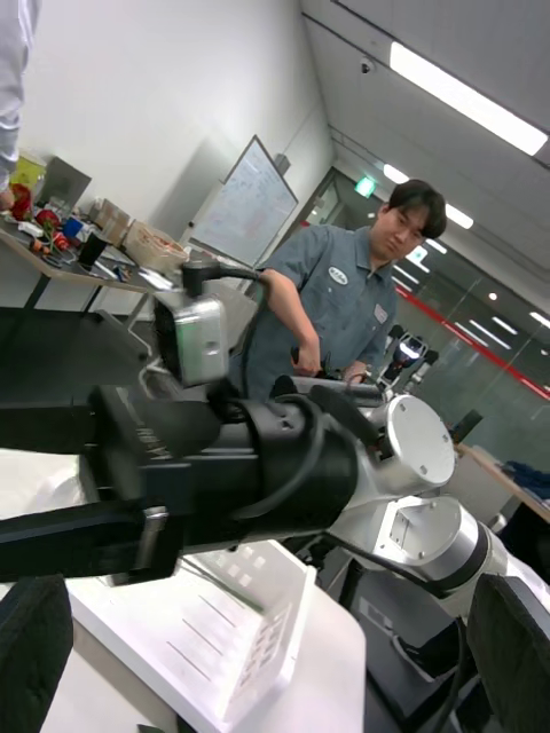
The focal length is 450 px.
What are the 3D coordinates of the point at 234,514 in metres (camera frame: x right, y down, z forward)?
(-0.019, 0.074, 0.224)

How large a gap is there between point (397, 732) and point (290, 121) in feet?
14.725

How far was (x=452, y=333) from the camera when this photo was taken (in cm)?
516.5

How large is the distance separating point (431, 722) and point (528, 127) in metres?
3.419

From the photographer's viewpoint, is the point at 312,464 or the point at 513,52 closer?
the point at 312,464

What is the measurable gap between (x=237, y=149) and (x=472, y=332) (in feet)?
10.736

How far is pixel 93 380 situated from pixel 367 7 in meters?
3.060

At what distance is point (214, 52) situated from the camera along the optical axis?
2.847 meters

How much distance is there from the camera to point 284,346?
1.300m

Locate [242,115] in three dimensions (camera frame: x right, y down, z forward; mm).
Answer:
(-237, -1972, 3490)

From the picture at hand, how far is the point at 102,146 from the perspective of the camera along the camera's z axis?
2.535m

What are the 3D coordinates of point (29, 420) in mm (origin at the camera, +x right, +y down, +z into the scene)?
(-131, 29, 240)

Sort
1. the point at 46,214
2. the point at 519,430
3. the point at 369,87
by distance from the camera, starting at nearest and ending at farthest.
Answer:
the point at 46,214 → the point at 369,87 → the point at 519,430

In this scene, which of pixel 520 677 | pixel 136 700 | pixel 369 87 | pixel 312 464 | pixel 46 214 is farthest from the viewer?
pixel 369 87

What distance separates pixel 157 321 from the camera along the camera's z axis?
22.9cm

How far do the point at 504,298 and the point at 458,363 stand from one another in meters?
0.896

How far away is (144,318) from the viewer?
3820mm

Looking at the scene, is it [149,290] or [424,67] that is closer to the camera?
[149,290]

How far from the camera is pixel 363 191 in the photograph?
18.435 ft

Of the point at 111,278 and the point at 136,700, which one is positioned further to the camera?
the point at 111,278

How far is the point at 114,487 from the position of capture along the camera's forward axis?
0.221m

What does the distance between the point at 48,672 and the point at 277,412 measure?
0.604 ft

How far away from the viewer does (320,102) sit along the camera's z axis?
4466mm
